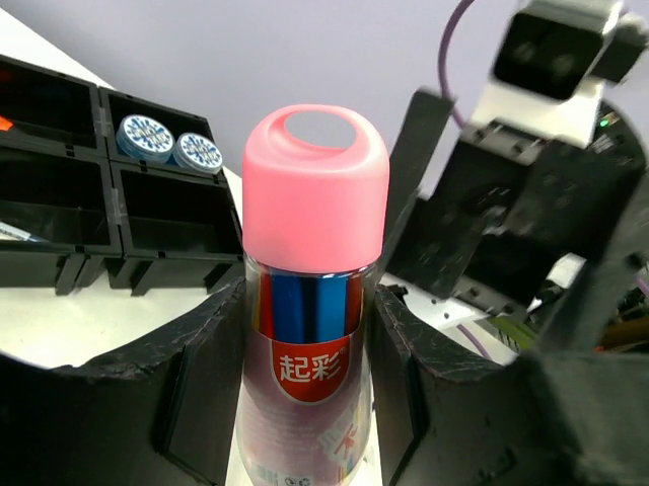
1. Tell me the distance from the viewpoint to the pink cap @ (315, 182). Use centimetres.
about 10.4 cm
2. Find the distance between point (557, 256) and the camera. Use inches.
about 7.9 in
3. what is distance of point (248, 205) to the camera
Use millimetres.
about 114 mm
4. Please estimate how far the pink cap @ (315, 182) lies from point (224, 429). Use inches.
about 2.9 in
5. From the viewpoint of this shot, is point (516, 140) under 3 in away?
no
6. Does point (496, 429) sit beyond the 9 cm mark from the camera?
no
